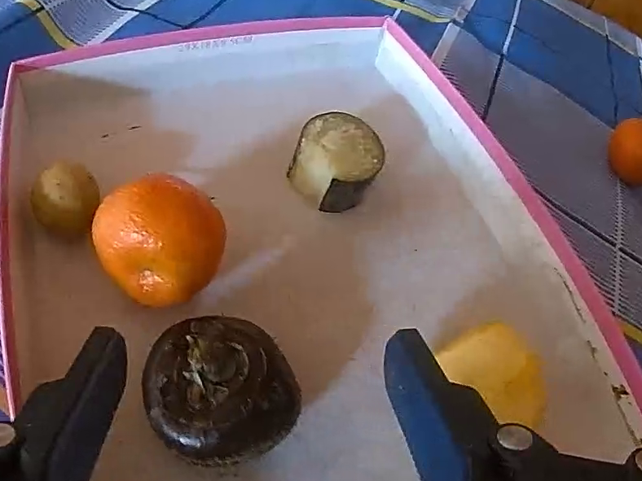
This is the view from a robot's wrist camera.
Prompt: Is the width of the cut dark-skinned chunk under 6cm? Format: JSON
Response: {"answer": true}

Prompt: Which way across the photo must the small brownish-yellow round fruit located at (64, 196) be dragged so that it reaches the dark brown squat fruit located at (222, 394)? Answer right or left. Format: JSON
Response: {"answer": "right"}

Prompt: Tell me whether the dark brown squat fruit located at (222, 394) needs to go down or up in the image to reach the small brownish-yellow round fruit located at (64, 196). Format: JSON
Response: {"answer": "up"}

Prompt: Which way should someone move the large orange located at (158, 239) so it appears centred left-to-right in the photo, with the camera unchanged? Format: JSON
Response: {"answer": "right"}

